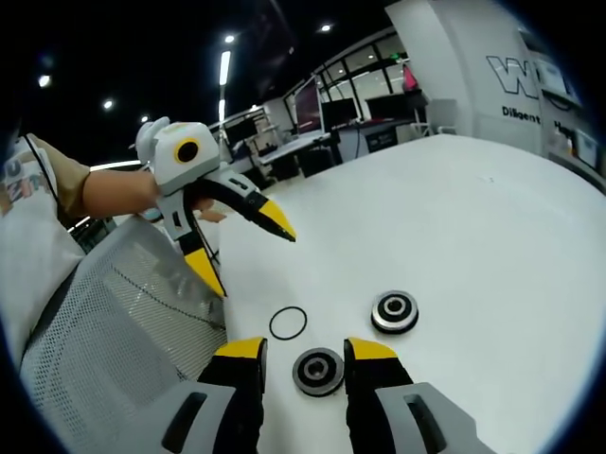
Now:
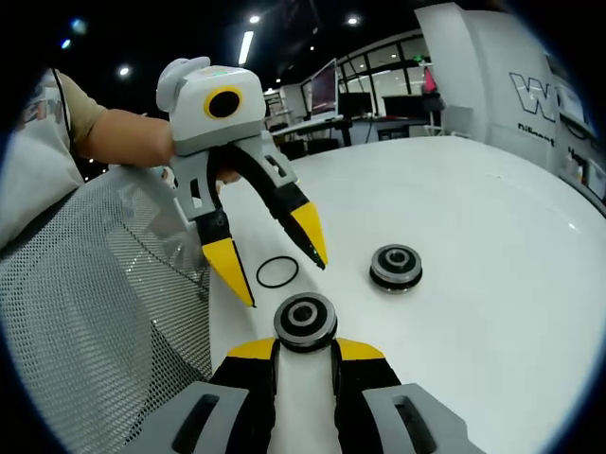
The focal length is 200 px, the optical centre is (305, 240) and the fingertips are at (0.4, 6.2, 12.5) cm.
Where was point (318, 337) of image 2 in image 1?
[330, 388]
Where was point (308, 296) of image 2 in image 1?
[319, 351]
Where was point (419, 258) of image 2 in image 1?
[415, 301]
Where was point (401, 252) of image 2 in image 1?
[398, 299]
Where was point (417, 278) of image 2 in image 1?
[414, 321]
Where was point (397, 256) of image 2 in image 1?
[394, 305]
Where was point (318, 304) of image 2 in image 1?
[328, 358]
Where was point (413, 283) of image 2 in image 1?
[410, 326]
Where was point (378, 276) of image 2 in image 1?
[379, 325]
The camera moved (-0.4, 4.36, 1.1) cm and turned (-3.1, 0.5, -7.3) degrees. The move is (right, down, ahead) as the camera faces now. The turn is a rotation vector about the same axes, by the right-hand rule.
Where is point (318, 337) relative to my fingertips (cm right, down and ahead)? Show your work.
Match in image 1: (330, 388)
Lens distortion: too large to triangulate
Estimated depth ≈ 11.0 cm
Right of the camera ≈ 0.8 cm
Down from the camera ≈ 5.9 cm
Offset = (right, down, depth) - fingertips = (0.8, 5.9, 11.0) - (0.4, 6.2, 12.5) = (0.4, -0.3, -1.5) cm
Between the fingers? yes
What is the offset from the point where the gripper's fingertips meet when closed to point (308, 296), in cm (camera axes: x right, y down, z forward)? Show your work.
Match in image 1: (319, 351)
Lens distortion: too large to triangulate
Estimated depth ≈ 13.8 cm
Right of the camera = (x - centre x) × depth / focal length = (308 - 305) × 13.8 / 200 = 0.2 cm
Down from the camera = (y - centre y) × depth / focal length = (296 - 240) × 13.8 / 200 = 3.9 cm
Offset = (right, down, depth) - fingertips = (0.2, 3.9, 13.8) - (0.4, 6.2, 12.5) = (-0.2, -2.3, 1.3) cm
Between the fingers? no
